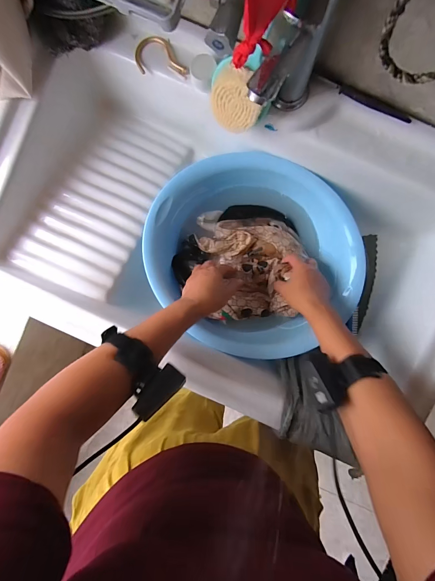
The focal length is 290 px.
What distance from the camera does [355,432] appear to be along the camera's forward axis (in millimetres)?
351

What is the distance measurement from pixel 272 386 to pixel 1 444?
0.352 meters

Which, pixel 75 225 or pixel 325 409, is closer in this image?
pixel 325 409

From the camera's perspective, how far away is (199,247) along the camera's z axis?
23.21 inches

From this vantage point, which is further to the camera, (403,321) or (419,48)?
(403,321)

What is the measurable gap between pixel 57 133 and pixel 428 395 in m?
0.737

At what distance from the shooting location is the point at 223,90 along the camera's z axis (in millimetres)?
385

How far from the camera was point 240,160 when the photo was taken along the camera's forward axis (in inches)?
21.01

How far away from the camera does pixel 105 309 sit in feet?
1.734

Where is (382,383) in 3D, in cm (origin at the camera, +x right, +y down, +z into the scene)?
(19.7, 11.1, 35.2)

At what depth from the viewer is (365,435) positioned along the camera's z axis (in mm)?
336

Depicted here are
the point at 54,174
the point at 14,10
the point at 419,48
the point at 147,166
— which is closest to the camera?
the point at 419,48

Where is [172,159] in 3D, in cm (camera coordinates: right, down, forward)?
(-9.3, -27.0, 60.5)

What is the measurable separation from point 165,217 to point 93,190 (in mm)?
159

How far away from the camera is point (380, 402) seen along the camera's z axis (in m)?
0.337

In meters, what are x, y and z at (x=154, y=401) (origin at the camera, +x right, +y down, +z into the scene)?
(-0.075, 0.133, 0.352)

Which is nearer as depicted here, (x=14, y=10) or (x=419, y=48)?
(x=419, y=48)

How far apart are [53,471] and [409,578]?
324 millimetres

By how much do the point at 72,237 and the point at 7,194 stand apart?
4.55 inches

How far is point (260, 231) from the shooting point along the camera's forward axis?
1.941ft

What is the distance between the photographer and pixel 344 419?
1.224 ft

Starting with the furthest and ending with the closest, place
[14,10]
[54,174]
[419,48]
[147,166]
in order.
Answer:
[147,166] → [54,174] → [14,10] → [419,48]

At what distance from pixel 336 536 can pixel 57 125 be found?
118.8 cm
